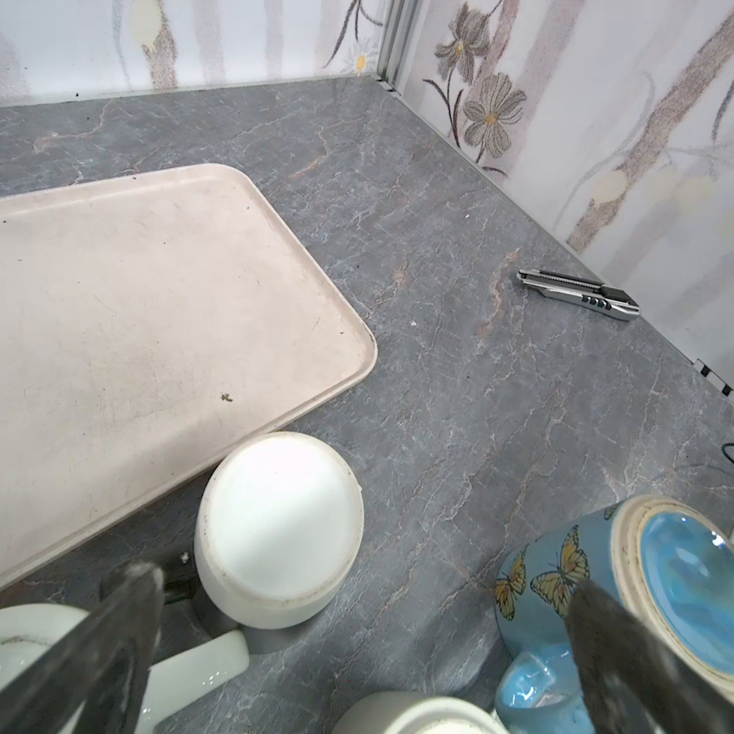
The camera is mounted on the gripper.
To line the gripper up with the mug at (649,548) along the image's horizontal axis, should it move left or right?
Answer:
Right.
Against the beige tray at (87,332), is the mug down or up in the picture?
Answer:
Down.
Moving the beige tray at (87,332) toward the mug: is that a move to the left or to the right in this view?
Answer:
Right.
Which way does the beige tray at (87,332) need to move relative to the camera to reach the mug, farther or closer?
Answer:
Closer.
